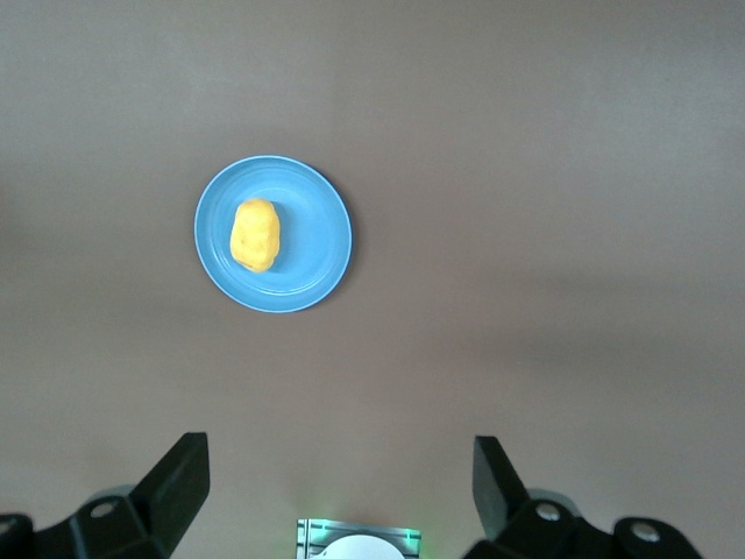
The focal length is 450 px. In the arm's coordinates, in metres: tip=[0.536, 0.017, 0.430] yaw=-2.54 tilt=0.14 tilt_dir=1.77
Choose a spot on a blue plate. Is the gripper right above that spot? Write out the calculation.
Blue plate: at (311, 261)
Where the gripper would land: (381, 245)
Offset right in the picture ~ -0.092 m
Offset up in the picture ~ -0.019 m
Picture right, in the arm's axes = (cos(yaw), sin(yaw)) = (cos(-2.54), sin(-2.54)) = (-0.824, -0.566)
Picture up, in the arm's axes = (-sin(yaw), cos(yaw)) = (0.566, -0.824)
Move = offset right * picture right + offset up * picture up = -0.092 * (-0.824, -0.566) + (-0.019) * (0.566, -0.824) = (0.065, 0.068) m
Target = tip + move = (0.536, 0.017) + (0.065, 0.068) = (0.601, 0.085) m
Length of the move = sqrt(0.065**2 + 0.068**2) = 0.094 m
Lined up (within 0.02 m)? 0.094 >= 0.02, so no
